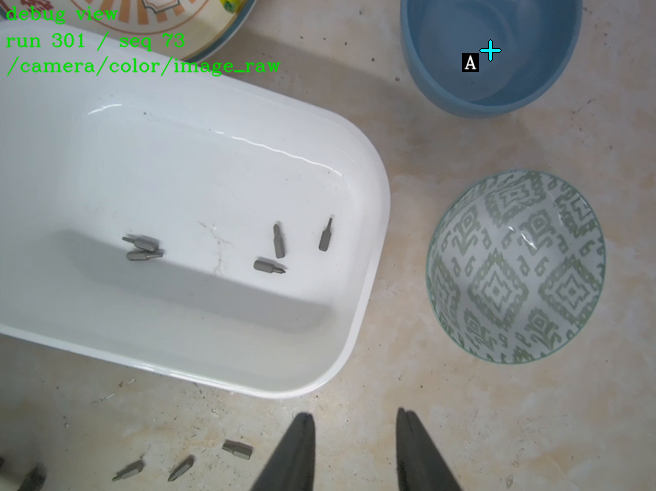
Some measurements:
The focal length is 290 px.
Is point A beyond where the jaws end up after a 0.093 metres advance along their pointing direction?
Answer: Yes.
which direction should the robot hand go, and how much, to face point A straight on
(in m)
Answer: Right by 0.097 metres, up by 0.119 metres.
